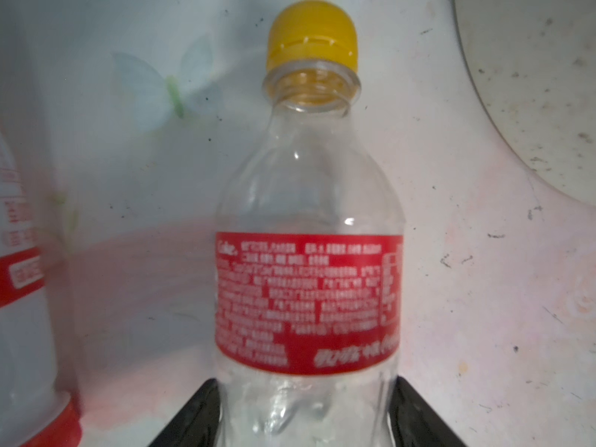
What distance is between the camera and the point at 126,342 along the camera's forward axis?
110mm

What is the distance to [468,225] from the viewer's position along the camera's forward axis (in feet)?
0.412

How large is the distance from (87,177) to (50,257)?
0.114 ft

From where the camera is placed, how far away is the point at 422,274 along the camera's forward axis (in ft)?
0.405

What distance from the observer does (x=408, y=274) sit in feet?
0.402

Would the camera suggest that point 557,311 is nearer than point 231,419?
No

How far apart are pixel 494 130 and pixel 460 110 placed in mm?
21

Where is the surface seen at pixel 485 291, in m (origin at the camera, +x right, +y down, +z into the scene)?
(0.099, 0.034, 0.127)

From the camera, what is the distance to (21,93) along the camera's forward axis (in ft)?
0.349

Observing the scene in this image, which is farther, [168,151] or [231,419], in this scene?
[168,151]

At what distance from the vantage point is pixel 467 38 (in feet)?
0.403

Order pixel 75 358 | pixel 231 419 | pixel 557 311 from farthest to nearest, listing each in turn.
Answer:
pixel 557 311 → pixel 75 358 → pixel 231 419

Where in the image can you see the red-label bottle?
[308,294]

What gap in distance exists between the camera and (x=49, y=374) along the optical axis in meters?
0.094

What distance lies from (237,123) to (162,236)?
57 mm

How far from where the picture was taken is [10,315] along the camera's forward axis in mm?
81

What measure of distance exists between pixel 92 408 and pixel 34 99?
12.4 centimetres

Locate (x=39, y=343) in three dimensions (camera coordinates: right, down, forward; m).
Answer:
(-0.094, 0.041, 0.091)
